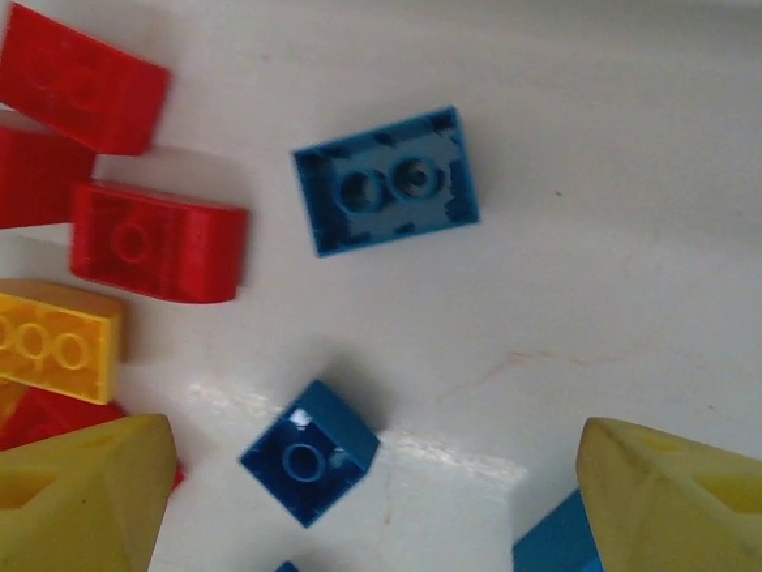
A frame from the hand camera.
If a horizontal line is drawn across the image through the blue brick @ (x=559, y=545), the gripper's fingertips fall above it.
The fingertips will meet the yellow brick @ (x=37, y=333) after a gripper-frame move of 12.0 cm left, 3.3 cm down and 8.0 cm forward.
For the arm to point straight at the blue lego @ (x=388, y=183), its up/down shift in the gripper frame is 2.7 cm up.
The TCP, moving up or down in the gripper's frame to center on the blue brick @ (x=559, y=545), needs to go 7.3 cm down.
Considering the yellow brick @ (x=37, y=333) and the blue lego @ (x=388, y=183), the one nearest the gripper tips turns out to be the blue lego.
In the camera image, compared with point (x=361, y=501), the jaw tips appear higher.
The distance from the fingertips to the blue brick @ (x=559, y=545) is 9.6 cm.
